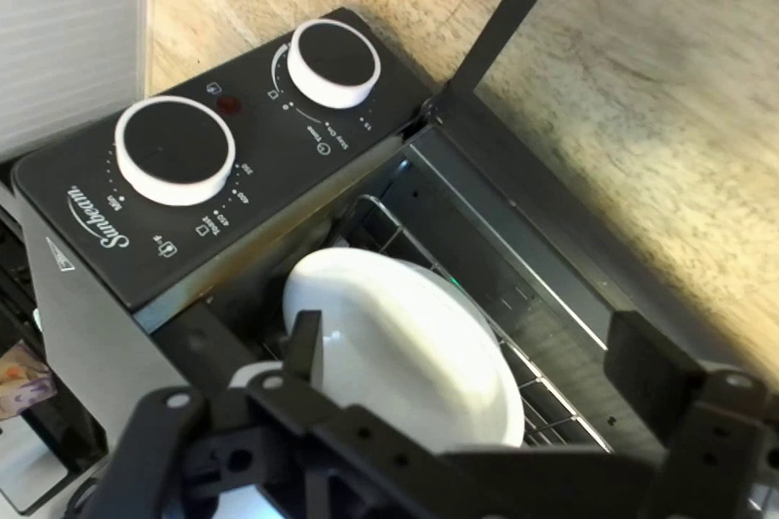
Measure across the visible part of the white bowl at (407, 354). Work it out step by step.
Physical size ≈ 12.9 cm
Opposite edges: (285, 287), (522, 407)
Size in pixels = √((522 - 285)² + (407 - 287)²) = 266 px
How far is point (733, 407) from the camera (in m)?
0.10
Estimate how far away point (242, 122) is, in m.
0.23
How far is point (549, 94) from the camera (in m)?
0.26
